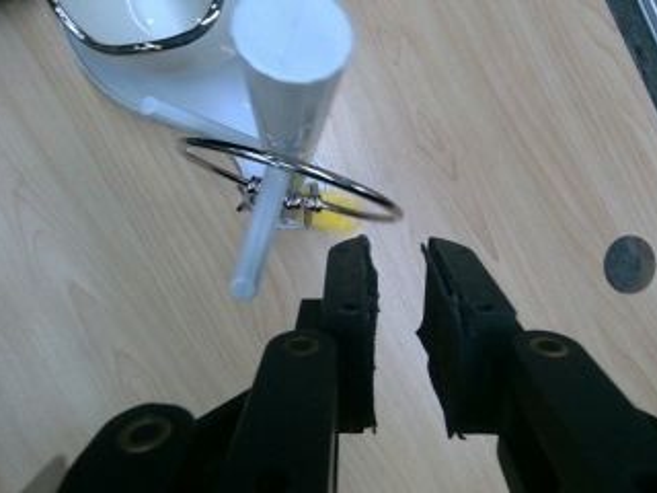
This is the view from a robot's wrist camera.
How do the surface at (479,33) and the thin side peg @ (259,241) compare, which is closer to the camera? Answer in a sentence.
Comparing the surface at (479,33) and the thin side peg @ (259,241), the smaller distance from the camera belongs to the thin side peg @ (259,241).
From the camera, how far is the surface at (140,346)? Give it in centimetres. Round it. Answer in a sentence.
The distance from the camera to the surface at (140,346) is 32 centimetres.
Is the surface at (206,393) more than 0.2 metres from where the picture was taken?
Yes
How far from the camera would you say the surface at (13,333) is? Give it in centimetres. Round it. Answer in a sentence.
The distance between the lens and the surface at (13,333) is 31 centimetres.
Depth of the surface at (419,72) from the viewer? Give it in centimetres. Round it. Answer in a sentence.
The camera is separated from the surface at (419,72) by 33 centimetres.
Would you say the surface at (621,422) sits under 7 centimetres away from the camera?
Yes
